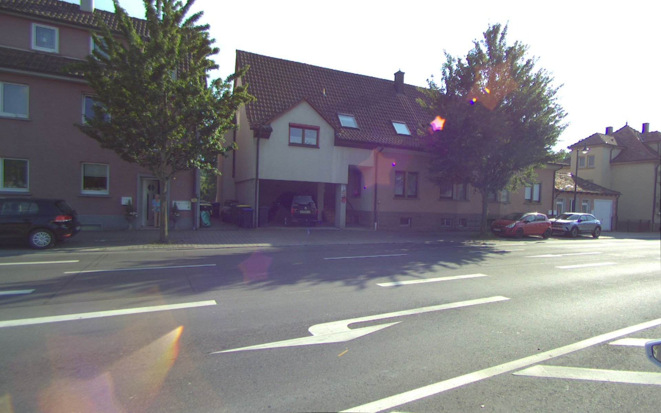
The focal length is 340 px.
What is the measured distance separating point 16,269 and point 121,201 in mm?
7679

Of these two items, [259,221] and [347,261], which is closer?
[347,261]

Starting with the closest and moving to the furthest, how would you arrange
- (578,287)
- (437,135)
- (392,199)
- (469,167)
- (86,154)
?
1. (578,287)
2. (86,154)
3. (437,135)
4. (469,167)
5. (392,199)

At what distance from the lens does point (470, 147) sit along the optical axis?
16.6m

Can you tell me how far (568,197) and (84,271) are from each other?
104 ft

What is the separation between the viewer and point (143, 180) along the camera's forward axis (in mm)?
15160

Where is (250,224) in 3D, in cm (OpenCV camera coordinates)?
(-415, 76, 1695)

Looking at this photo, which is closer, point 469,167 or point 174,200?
point 174,200

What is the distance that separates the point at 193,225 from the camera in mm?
15800

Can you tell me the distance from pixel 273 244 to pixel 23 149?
10.3 m

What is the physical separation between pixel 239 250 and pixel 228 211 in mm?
8822

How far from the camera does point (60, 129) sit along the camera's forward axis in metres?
13.5

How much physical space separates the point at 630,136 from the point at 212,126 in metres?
42.8

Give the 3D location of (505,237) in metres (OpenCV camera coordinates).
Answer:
(9.56, 1.53, 18.84)

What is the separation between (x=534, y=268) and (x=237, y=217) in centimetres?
1306

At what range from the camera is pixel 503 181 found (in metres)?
19.8

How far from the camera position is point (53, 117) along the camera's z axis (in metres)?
13.4

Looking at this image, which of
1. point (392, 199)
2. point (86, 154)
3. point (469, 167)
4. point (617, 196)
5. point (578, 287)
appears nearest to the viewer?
point (578, 287)

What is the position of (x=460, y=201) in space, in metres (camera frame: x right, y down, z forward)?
(8.40, -0.45, 22.31)

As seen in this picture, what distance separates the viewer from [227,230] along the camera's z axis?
15.4 metres

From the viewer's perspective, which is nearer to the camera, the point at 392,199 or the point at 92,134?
the point at 92,134

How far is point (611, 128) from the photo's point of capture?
3829 centimetres

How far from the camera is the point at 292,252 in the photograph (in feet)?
34.8
